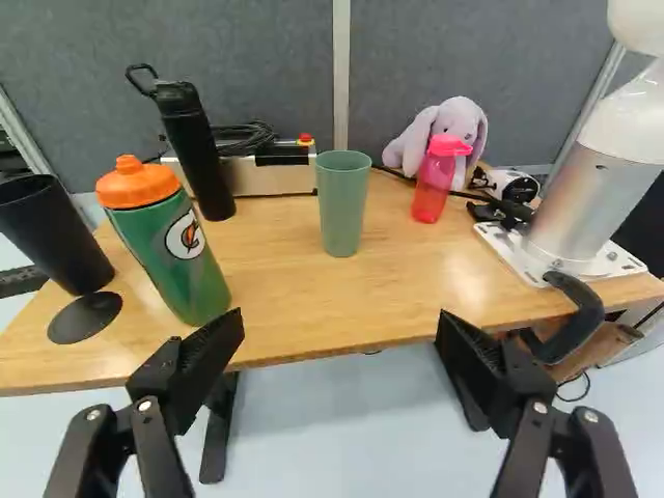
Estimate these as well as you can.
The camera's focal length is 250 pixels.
| the green cup located at (337, 208) major axis length | 0.182 meters |
| depth to the black cup located at (67, 251) | 0.340 meters |
| range the plush rabbit located at (458, 116) to the green cup located at (337, 208) | 0.394 meters |
| breadth of the green cup located at (337, 208) | 0.072 meters |
| closest between the green cup located at (337, 208) and the plush rabbit | The green cup |
